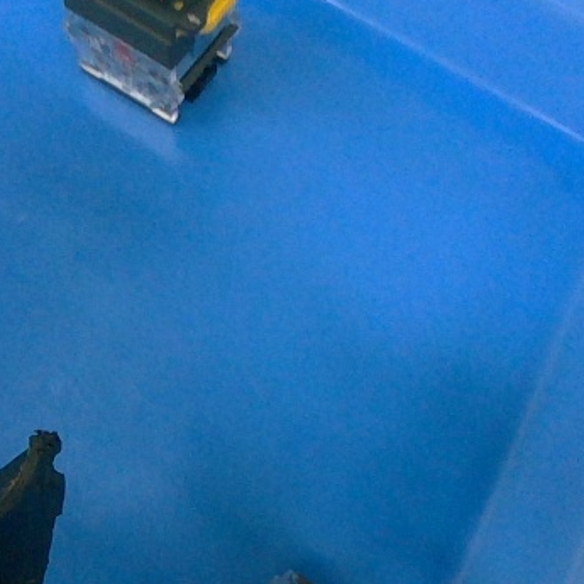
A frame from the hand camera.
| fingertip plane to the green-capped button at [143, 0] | 9.0 centimetres |
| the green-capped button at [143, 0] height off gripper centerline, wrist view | 5.6 centimetres up |
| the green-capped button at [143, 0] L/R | left |
